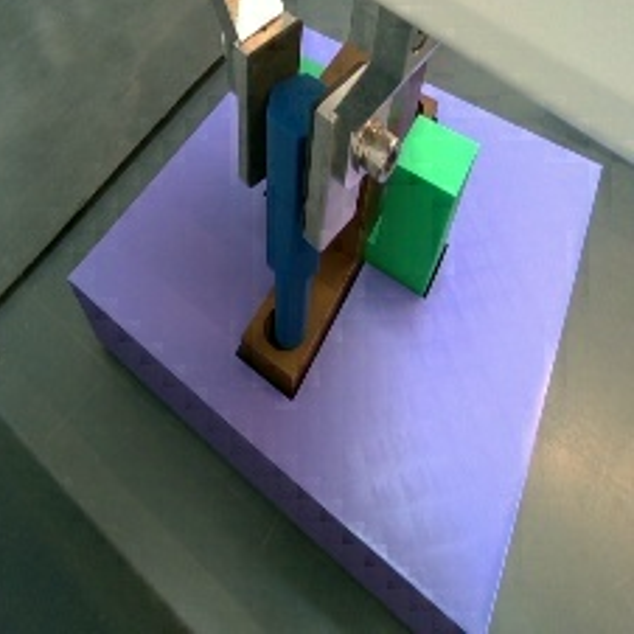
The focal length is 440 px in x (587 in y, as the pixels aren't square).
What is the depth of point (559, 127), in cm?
36.6
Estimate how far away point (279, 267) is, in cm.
17.2
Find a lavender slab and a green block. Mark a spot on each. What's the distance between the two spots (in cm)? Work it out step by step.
Lavender slab: at (402, 450), depth ~ 19.3 cm
Green block: at (422, 200), depth ~ 19.7 cm
Gap in the image plane ~ 8.4 cm
Depth gap = 19.7 - 19.3 = 0.4 cm
Total distance = sqrt(gap in the image plane**2 + depth gap**2) = sqrt(8.4**2 + 0.4**2) = 8.4 cm
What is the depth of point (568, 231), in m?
0.246
